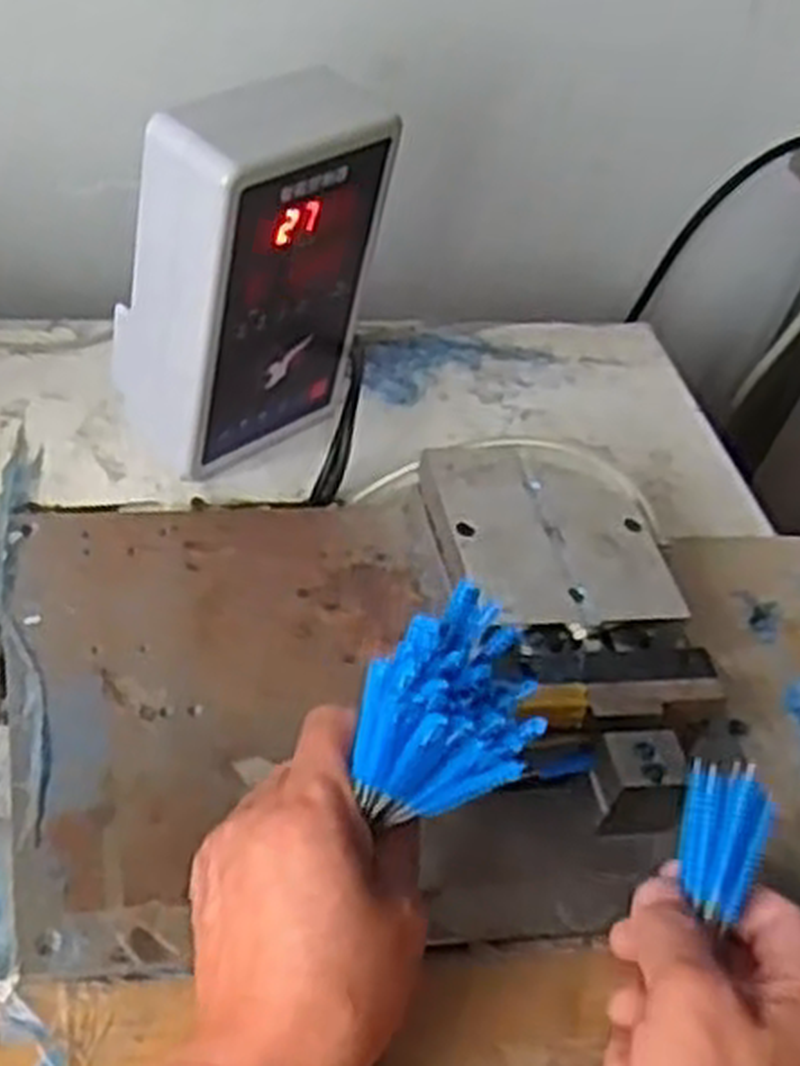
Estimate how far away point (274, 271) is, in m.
0.560
